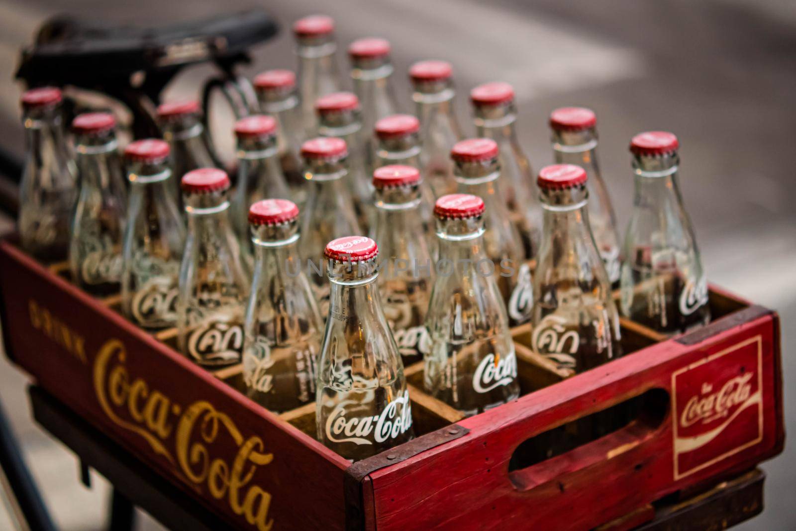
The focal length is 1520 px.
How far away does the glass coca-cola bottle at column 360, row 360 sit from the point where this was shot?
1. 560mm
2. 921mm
2
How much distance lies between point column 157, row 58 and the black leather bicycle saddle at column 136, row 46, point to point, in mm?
20mm
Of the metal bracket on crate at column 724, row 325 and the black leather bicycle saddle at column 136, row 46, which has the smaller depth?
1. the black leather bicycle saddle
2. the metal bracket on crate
2
